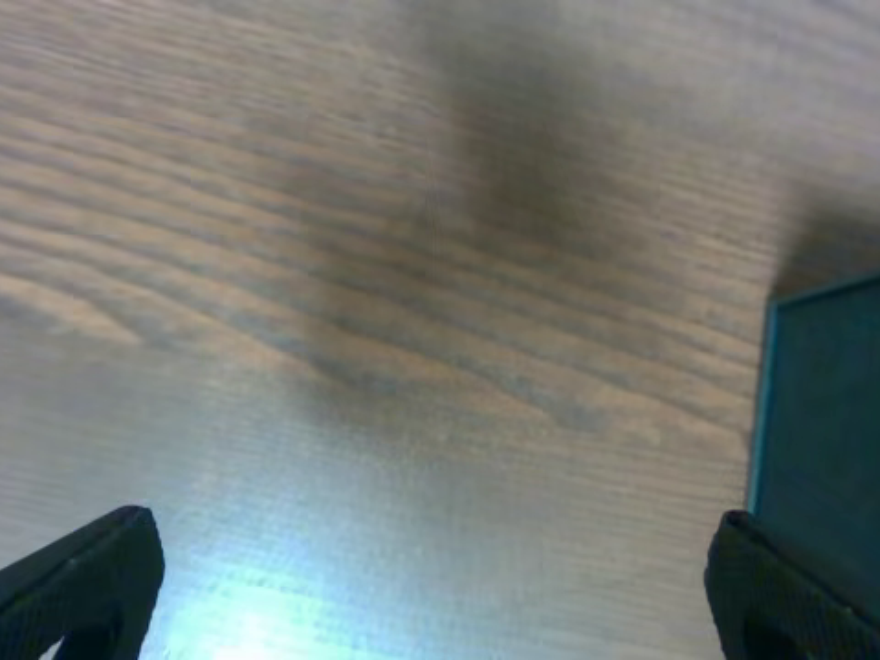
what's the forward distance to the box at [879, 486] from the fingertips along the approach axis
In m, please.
0.066 m

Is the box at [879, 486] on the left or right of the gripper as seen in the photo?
right

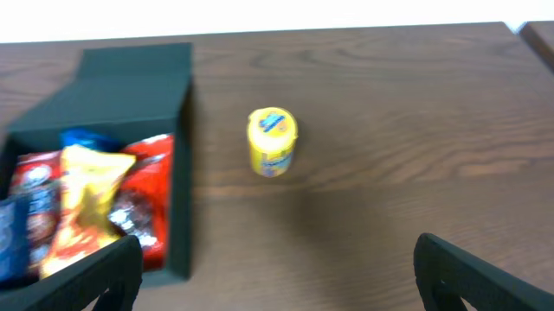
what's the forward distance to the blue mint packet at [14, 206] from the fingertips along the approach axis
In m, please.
0.160 m

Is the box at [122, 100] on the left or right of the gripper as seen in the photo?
left

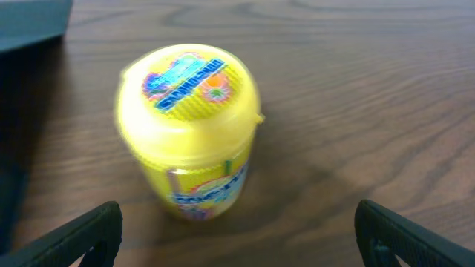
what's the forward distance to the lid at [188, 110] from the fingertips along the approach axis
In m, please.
0.006 m

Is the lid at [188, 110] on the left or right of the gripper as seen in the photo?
left

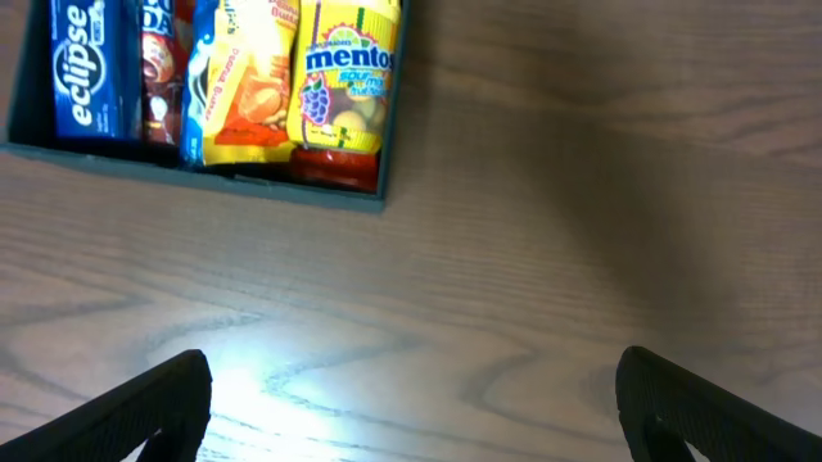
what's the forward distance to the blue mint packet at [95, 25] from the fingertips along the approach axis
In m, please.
0.171 m

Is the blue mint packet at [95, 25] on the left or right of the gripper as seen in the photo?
left

